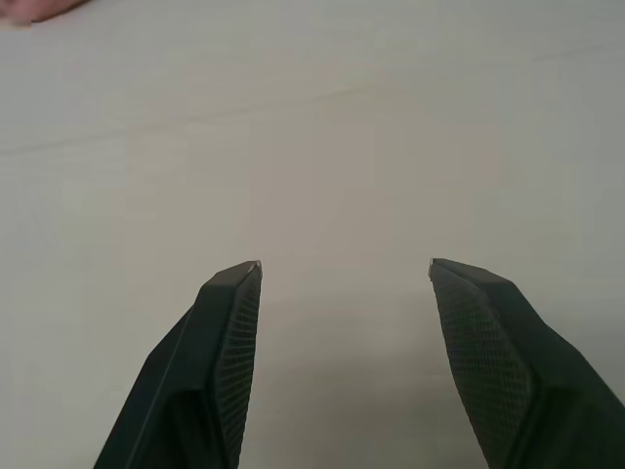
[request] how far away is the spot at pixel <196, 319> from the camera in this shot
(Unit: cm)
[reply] 6.9 cm.
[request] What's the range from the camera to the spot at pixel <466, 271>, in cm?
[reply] 8.3 cm.
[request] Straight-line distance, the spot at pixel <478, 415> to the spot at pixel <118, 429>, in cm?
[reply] 6.4 cm.
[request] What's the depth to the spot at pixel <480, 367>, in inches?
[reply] 2.9 in.
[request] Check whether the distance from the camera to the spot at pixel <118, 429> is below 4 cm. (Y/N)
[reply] N.
